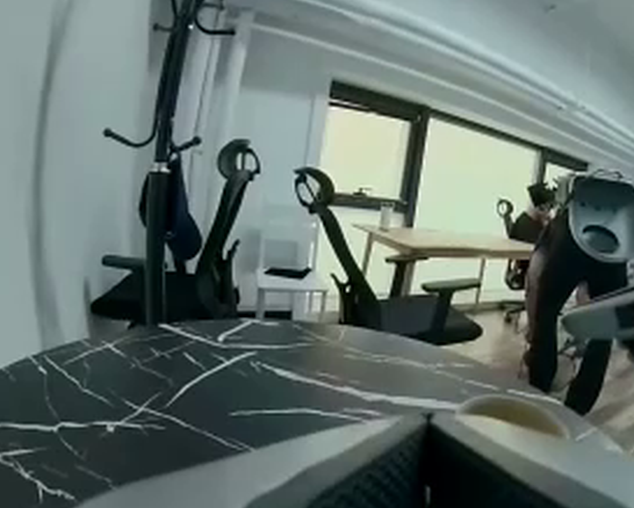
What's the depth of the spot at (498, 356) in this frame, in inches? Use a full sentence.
From where the picture was taken, the spot at (498, 356) is about 84.5 in away.
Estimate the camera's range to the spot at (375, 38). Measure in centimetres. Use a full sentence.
From the viewpoint of this photo, the spot at (375, 38) is 203.4 cm away.
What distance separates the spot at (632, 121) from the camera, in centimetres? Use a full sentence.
Looking through the camera, the spot at (632, 121) is about 306.9 cm away.
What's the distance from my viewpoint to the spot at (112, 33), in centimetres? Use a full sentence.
The camera sees the spot at (112, 33) at a depth of 121.6 cm.
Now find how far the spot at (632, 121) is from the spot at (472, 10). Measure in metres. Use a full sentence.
The segment joining the spot at (472, 10) and the spot at (632, 121) has a length of 2.856 m.
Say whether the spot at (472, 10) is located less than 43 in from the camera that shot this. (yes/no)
No
